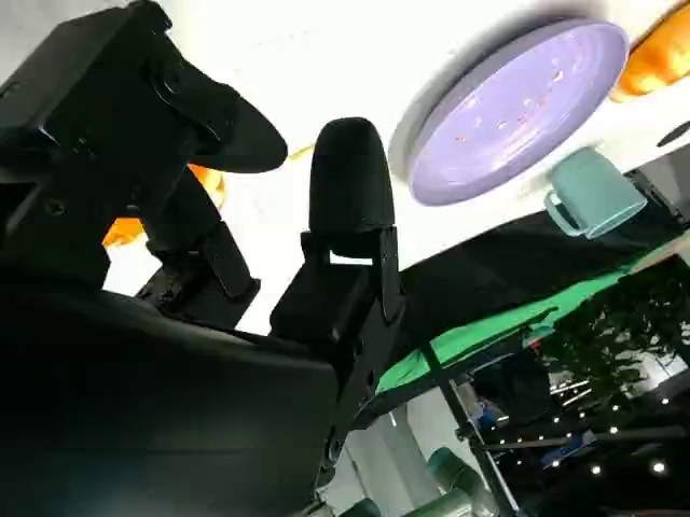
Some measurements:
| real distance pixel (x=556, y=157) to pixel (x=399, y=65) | 13.2 inches. |
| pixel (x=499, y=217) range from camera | 23.3 inches. |
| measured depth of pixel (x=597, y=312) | 82.8 inches. |
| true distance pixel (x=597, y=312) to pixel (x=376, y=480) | 60.5 inches. |
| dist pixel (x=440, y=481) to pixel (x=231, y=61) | 43.2 inches. |
